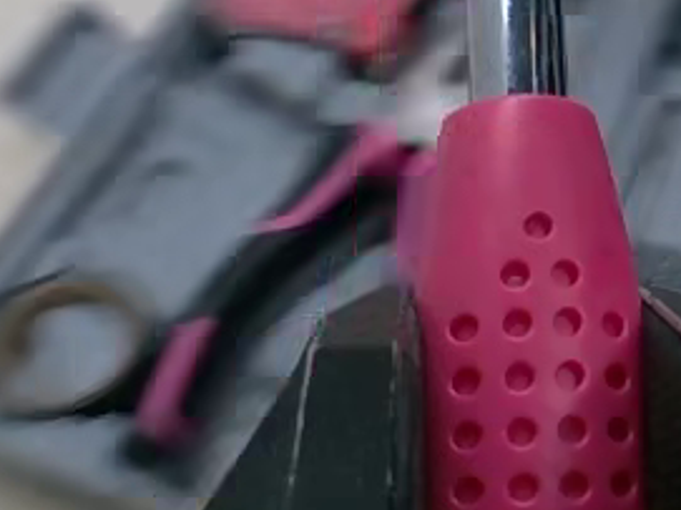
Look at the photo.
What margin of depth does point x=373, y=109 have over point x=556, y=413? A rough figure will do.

Depth difference is 22 cm.

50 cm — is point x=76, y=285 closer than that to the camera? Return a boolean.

True

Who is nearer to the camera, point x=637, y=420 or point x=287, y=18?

The closer one is point x=637, y=420.

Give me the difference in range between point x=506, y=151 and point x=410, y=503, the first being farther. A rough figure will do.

About 3 cm further away.

